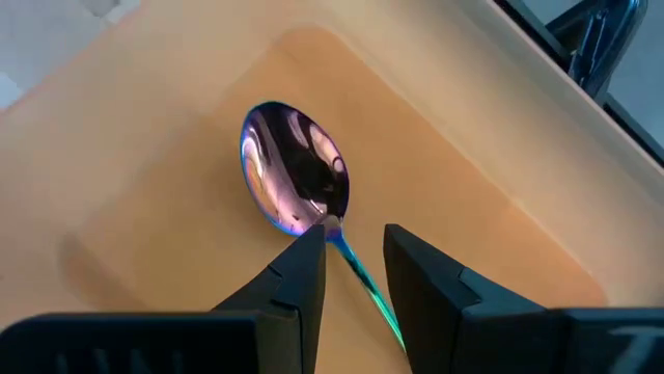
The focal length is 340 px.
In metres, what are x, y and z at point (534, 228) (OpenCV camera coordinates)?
(0.114, 0.023, 0.186)

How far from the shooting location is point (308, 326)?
6.8 cm

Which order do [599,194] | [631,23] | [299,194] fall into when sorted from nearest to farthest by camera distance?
[299,194], [631,23], [599,194]

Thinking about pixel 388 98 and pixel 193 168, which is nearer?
pixel 193 168

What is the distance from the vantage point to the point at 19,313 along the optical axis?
0.132m

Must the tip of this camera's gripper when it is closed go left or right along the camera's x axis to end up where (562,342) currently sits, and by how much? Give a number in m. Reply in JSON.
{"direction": "right", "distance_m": 0.016}

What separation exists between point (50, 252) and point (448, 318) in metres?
0.156

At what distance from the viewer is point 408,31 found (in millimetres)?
187

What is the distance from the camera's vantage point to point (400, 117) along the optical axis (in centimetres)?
17.9

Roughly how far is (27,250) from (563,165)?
0.879ft

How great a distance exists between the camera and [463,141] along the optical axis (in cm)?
18.4

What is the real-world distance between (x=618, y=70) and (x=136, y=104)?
24.9cm

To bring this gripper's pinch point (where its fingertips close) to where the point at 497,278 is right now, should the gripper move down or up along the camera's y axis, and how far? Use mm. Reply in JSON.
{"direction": "down", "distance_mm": 30}

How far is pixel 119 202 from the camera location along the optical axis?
146 millimetres

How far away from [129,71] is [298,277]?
0.140 meters

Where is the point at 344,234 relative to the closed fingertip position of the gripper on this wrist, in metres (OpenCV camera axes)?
(-0.003, 0.005, 0.054)

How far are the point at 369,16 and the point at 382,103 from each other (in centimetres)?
5.0

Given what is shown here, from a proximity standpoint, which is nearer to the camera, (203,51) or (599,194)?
(203,51)

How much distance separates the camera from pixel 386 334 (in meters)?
0.160

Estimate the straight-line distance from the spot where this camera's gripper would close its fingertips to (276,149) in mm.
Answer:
57

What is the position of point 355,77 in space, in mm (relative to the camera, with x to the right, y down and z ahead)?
(13, -57, 177)

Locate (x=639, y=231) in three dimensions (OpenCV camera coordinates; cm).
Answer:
(18.4, 2.7, 19.9)

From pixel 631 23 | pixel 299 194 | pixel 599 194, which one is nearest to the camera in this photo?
pixel 299 194

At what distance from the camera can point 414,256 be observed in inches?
3.21

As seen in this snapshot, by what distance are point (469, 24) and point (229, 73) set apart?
0.138 m

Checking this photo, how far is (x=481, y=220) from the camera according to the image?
7.09 inches

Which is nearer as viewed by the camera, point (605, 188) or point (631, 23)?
point (631, 23)
